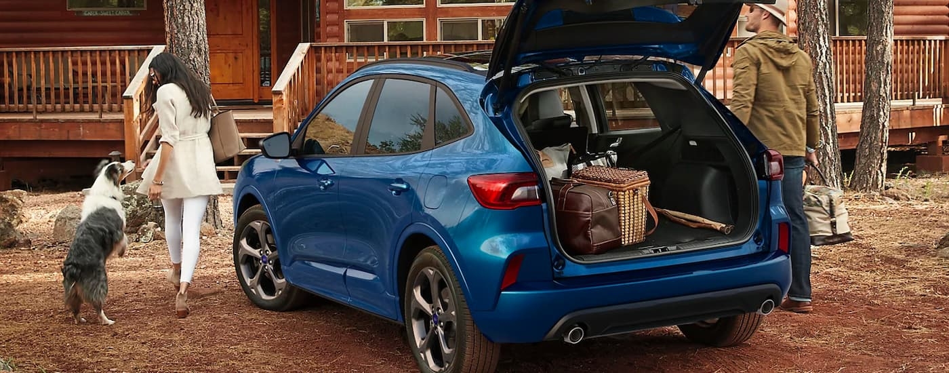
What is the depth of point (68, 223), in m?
10.719
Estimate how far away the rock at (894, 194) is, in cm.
1314.1
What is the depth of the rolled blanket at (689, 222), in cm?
534.4
